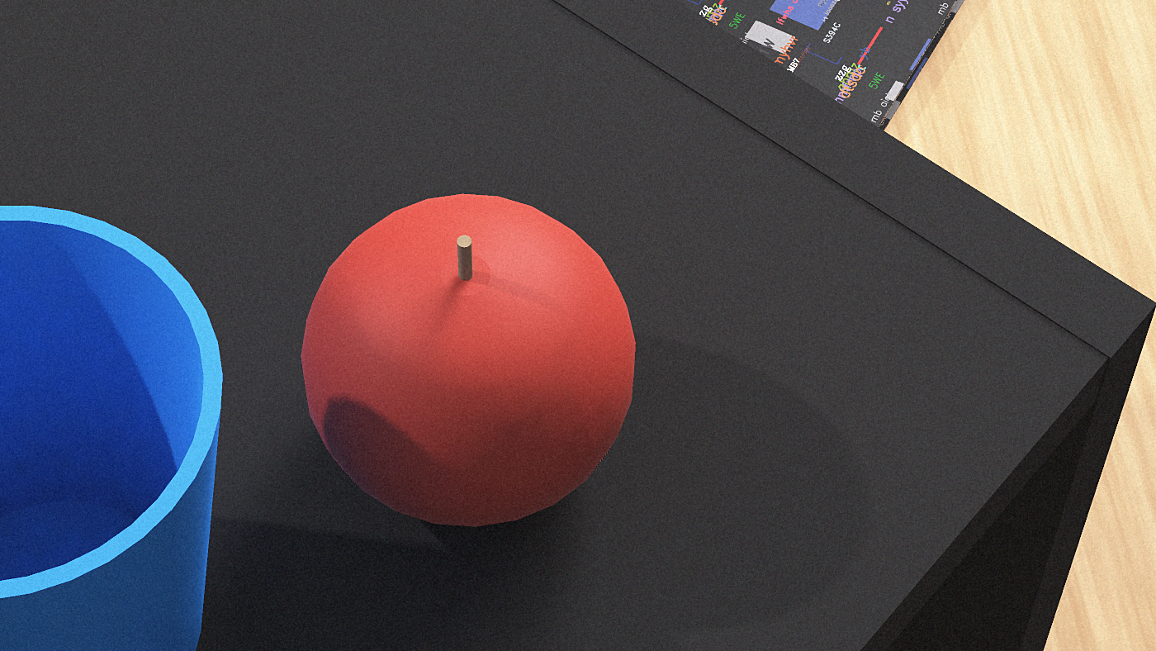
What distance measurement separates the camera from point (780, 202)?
1.871ft

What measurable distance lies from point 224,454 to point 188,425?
5.8 centimetres

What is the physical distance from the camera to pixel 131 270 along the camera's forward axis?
47.0cm

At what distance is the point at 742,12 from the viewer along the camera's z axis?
0.982 metres

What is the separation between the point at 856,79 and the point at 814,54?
1.7cm

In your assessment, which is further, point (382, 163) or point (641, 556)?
point (382, 163)

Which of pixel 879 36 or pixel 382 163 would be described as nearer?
pixel 382 163

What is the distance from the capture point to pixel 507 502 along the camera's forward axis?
1.644 feet

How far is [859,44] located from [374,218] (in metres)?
0.437

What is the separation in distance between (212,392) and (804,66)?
543 mm

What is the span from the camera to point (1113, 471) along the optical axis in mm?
897

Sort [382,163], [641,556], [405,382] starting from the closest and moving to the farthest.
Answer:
[405,382]
[641,556]
[382,163]

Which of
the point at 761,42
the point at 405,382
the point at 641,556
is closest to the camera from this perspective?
the point at 405,382

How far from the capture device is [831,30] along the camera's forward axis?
3.210 feet

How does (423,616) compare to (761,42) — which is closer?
(423,616)

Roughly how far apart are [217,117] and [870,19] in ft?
1.448

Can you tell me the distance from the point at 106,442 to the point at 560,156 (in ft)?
0.384

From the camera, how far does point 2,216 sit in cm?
47.1

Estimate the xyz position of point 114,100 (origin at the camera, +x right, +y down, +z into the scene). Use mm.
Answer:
(-94, -46, 582)

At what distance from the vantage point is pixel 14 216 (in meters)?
0.471

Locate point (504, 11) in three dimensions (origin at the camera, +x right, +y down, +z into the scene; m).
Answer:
(-0.015, -0.065, 0.596)

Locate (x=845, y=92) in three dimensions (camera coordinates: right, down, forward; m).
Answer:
(0.090, -0.078, 0.964)

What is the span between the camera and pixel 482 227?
0.500m
